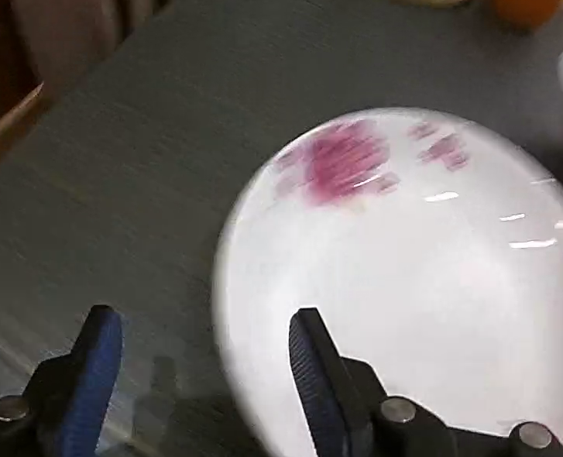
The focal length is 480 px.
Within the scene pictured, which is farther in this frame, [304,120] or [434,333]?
[304,120]

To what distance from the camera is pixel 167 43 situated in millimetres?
271

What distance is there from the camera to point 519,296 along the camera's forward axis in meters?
0.205

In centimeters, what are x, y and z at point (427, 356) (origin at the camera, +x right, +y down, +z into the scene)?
(6.2, 5.4, 18.9)

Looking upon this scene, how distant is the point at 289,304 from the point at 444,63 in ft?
0.725

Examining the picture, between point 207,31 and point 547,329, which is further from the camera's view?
point 207,31

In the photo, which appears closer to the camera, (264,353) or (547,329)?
(264,353)

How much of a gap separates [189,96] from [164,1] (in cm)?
65.3

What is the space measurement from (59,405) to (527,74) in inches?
14.83

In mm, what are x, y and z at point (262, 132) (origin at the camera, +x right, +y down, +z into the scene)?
(-10, -50, 245)

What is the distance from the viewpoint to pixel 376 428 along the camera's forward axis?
3.10 inches

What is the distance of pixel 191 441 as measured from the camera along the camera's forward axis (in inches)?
6.42

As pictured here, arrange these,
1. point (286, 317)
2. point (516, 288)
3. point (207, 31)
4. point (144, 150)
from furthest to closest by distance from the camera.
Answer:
point (207, 31), point (144, 150), point (516, 288), point (286, 317)

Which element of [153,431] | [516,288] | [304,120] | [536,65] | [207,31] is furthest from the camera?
[536,65]

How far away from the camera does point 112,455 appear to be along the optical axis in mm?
154

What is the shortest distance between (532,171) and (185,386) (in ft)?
0.602

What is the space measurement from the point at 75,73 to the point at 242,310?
2.504ft

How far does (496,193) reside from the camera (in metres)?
0.214

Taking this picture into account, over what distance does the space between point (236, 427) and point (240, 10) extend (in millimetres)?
261

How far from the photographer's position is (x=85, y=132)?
226mm

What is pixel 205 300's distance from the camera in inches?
7.60

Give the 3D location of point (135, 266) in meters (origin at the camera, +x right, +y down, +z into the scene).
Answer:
(-0.062, 0.017, 0.195)

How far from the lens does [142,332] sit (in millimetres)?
181
